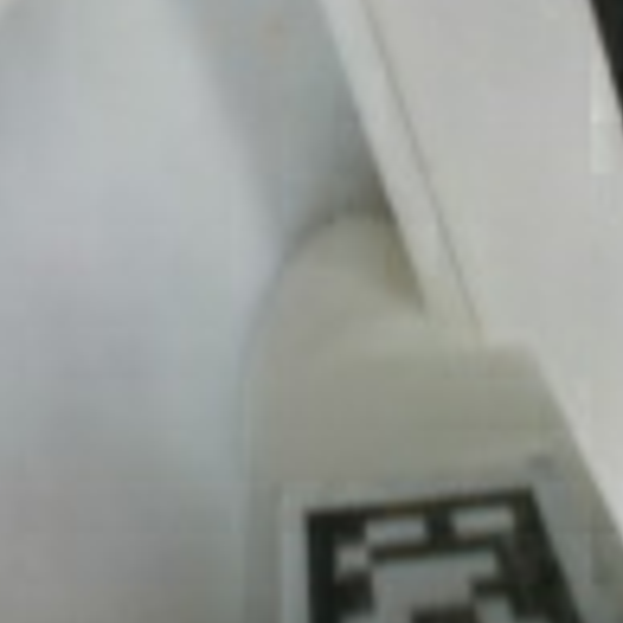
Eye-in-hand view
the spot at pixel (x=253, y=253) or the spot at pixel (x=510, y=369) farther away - the spot at pixel (x=253, y=253)
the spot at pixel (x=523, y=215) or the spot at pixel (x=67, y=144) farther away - the spot at pixel (x=67, y=144)
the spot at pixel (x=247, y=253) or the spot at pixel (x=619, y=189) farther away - the spot at pixel (x=247, y=253)
